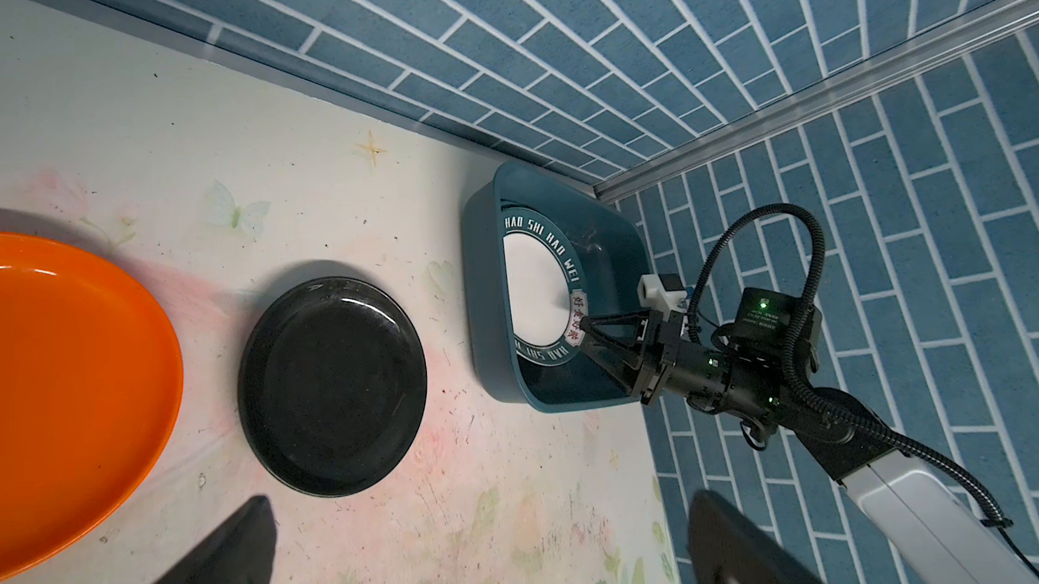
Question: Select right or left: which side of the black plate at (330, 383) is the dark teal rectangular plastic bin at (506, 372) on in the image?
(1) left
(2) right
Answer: 2

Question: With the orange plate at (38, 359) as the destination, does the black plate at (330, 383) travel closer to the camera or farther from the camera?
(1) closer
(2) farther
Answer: 1

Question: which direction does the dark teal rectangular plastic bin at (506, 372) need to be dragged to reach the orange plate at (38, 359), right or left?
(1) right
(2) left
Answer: 2

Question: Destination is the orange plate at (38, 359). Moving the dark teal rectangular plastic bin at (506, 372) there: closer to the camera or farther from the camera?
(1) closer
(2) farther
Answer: 1

